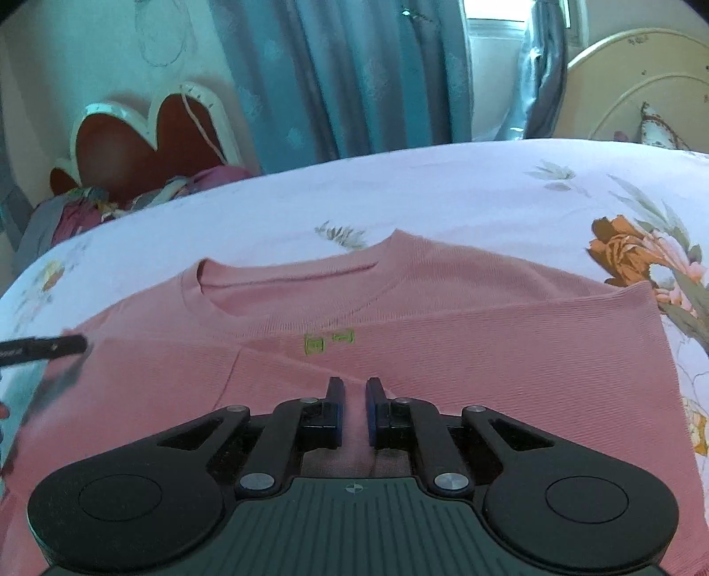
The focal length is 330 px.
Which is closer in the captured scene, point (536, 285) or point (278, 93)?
point (536, 285)

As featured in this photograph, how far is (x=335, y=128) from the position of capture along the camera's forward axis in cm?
103.6

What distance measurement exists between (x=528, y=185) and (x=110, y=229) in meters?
0.608

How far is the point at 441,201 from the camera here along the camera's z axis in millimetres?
267

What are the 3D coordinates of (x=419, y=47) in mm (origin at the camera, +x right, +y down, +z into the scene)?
(200, -798, 776)

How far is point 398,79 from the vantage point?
2.915 ft

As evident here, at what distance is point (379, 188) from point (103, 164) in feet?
5.381

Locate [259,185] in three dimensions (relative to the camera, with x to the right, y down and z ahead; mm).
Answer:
(-120, -150, 382)

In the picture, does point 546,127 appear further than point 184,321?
Yes

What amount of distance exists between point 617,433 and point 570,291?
0.309 ft

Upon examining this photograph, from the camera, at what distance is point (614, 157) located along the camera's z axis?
281mm

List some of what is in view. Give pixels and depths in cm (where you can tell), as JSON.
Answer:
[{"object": "cream headboard", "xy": [643, 89]}, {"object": "small green label", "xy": [315, 344], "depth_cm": 18.2}, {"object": "pink shirt", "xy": [488, 355], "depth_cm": 15.6}]

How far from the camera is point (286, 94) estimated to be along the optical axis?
943 millimetres

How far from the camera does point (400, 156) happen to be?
13.80 inches

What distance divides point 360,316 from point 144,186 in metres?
1.567

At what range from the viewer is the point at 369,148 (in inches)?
43.06

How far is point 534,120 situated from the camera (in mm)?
847

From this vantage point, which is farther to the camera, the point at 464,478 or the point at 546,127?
the point at 546,127
